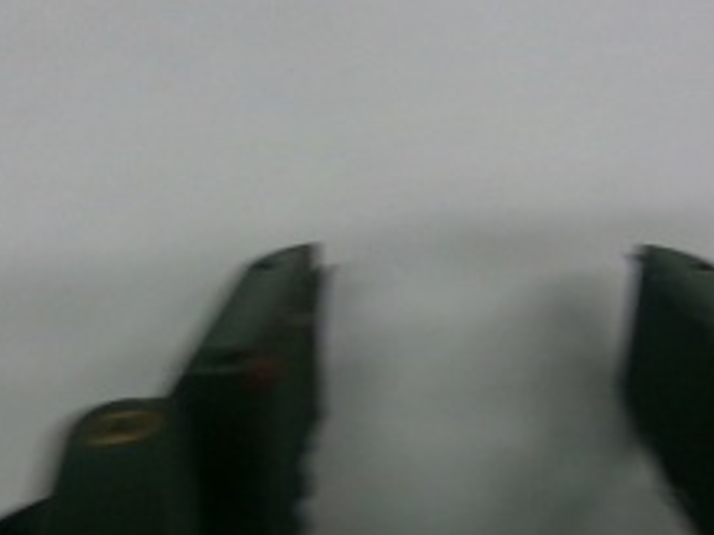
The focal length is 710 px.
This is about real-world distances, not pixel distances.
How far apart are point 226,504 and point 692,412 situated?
0.170ft

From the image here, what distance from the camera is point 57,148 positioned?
14.1cm

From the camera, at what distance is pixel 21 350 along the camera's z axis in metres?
0.12

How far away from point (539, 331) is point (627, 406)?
19mm

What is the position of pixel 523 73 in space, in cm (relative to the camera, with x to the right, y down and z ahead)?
(3.4, -4.0, 14.3)

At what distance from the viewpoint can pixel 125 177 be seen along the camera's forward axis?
0.14m

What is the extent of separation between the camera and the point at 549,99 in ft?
0.46

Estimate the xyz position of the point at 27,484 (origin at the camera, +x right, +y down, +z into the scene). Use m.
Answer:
(-0.049, 0.032, 0.109)

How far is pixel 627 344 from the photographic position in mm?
99

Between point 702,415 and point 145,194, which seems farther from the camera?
point 145,194

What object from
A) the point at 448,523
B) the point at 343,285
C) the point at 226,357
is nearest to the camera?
the point at 226,357

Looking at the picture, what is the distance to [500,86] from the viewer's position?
14.2cm

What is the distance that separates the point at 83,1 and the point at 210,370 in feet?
0.40

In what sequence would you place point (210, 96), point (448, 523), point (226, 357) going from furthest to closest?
point (210, 96), point (448, 523), point (226, 357)

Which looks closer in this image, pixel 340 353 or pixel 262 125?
pixel 340 353

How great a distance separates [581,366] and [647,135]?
5.1 cm

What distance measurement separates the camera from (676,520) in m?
0.10

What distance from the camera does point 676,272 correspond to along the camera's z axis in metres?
0.09

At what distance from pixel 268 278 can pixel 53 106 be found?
0.269 feet

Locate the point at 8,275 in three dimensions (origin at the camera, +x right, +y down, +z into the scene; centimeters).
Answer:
(-6.1, 0.2, 12.8)

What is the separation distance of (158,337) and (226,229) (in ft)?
0.07

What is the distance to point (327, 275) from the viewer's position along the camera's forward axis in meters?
0.12

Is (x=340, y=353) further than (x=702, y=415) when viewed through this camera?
Yes
